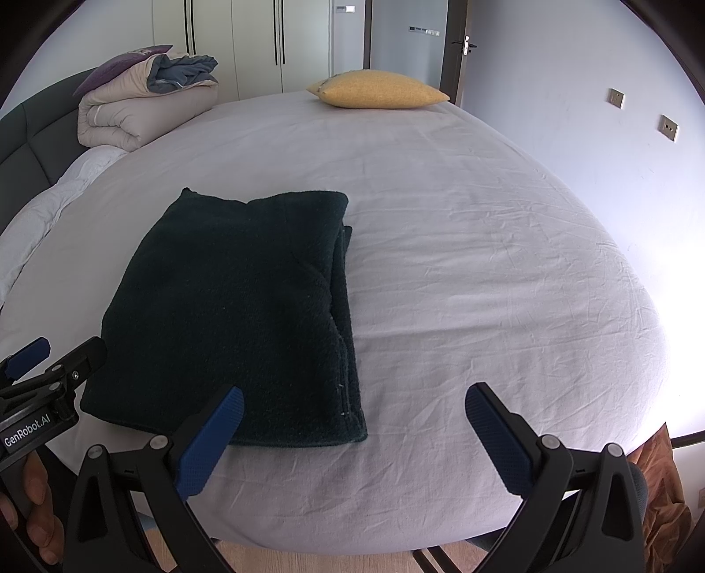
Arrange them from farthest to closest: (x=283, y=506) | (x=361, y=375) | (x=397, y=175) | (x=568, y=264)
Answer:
(x=397, y=175)
(x=568, y=264)
(x=361, y=375)
(x=283, y=506)

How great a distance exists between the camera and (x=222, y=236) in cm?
23.6

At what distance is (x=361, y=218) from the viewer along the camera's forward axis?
0.32 metres

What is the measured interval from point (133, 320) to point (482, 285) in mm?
325

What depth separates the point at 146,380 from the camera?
0.493ft

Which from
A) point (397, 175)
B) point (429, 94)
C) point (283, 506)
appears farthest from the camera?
point (429, 94)

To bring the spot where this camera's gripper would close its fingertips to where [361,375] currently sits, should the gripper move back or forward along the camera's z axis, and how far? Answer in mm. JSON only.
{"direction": "forward", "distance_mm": 67}

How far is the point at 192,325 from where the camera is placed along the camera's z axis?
0.17 m

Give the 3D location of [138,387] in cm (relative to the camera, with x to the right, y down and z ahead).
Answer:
(-15.9, 6.3, 14.7)

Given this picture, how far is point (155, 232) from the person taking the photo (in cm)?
24.0

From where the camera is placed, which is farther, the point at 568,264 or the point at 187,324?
the point at 568,264

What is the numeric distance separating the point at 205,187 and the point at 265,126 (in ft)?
1.36

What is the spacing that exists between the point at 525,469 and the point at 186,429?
4.40 inches

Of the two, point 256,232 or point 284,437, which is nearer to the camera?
point 284,437

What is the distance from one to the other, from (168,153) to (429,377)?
0.97m

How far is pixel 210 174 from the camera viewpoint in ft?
1.56

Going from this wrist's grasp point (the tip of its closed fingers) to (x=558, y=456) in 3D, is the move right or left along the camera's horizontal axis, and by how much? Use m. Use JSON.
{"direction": "right", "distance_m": 0.063}

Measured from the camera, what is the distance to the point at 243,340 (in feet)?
0.56

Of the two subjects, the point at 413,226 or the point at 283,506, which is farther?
the point at 413,226

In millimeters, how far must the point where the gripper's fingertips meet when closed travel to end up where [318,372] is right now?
37

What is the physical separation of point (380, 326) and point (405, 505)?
140mm

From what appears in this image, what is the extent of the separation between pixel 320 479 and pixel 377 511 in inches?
1.71

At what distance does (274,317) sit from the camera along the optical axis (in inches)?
7.12

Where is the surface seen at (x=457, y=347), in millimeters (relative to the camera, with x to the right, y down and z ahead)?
(85, 37, 209)

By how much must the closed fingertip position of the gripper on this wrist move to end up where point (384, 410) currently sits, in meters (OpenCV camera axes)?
(0.021, 0.040, 0.051)

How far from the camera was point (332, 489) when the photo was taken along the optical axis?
146 millimetres

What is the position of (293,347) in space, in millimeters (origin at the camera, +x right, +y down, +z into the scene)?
(-38, 29, 168)
